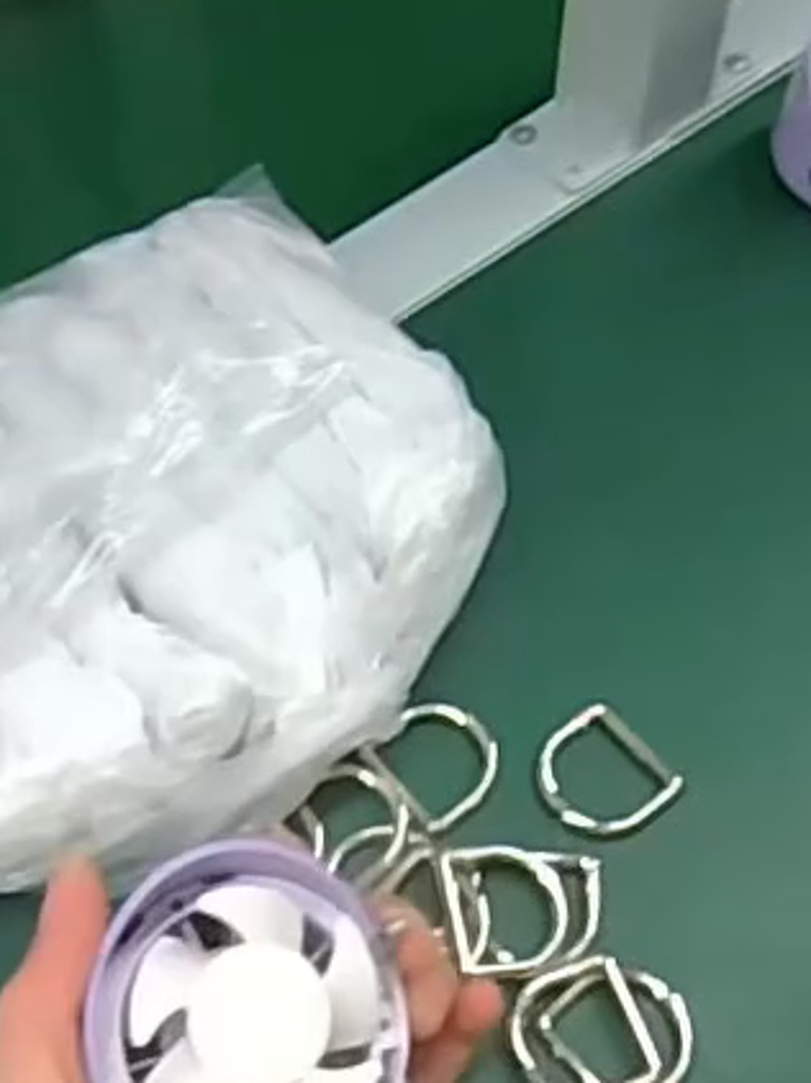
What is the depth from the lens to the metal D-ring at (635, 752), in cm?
38.3
